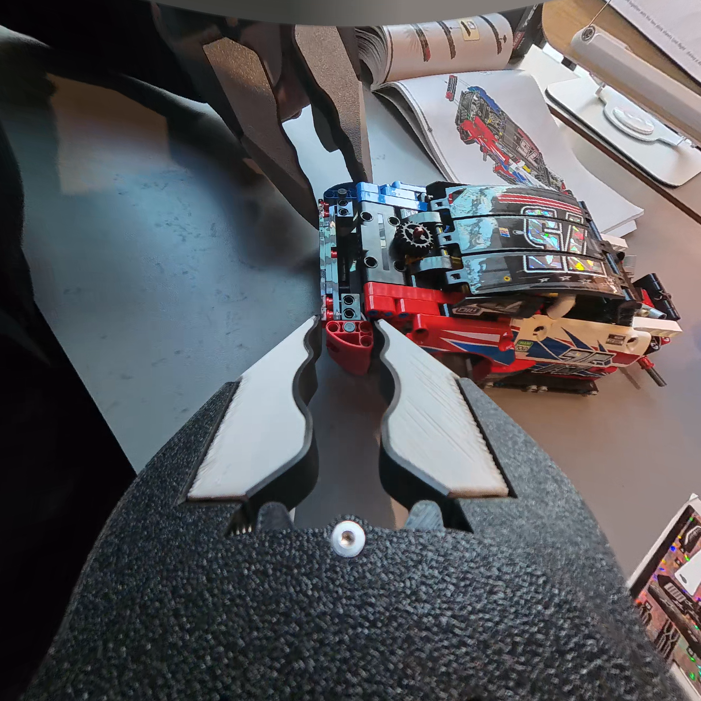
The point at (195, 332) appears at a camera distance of 17 centimetres.
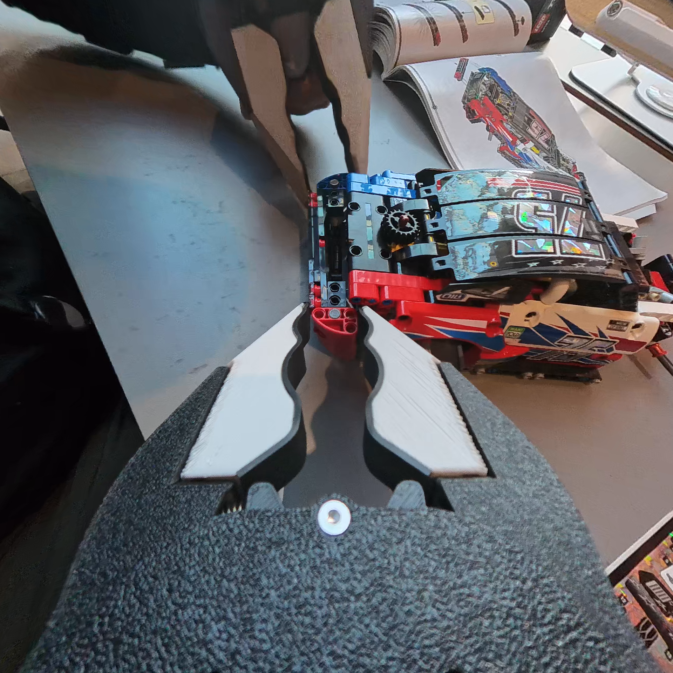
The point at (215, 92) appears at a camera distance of 28 centimetres.
